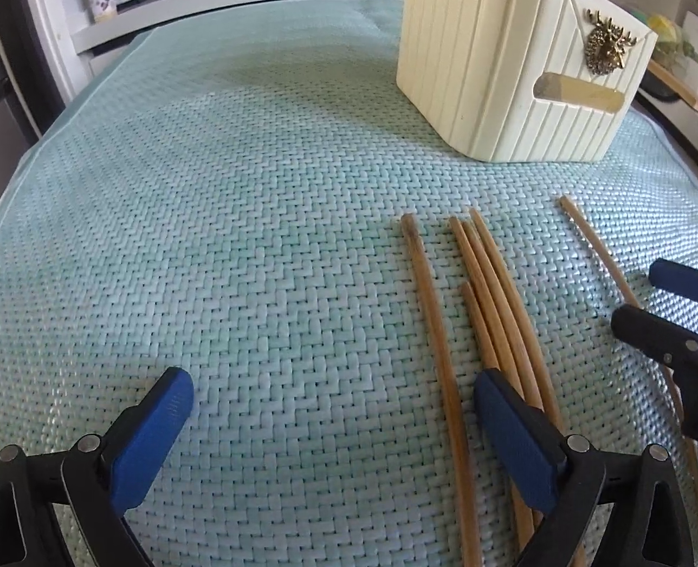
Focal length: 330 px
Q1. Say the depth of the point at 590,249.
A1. 150 millimeters

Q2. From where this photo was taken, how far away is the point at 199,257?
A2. 139 millimeters

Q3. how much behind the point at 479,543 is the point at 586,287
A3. 56 millimeters

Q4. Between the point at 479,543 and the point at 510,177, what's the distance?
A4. 184 millimeters

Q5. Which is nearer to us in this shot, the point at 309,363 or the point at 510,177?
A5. The point at 309,363

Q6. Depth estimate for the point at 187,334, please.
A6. 119 millimeters

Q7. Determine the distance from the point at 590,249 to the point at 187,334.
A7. 204 millimeters

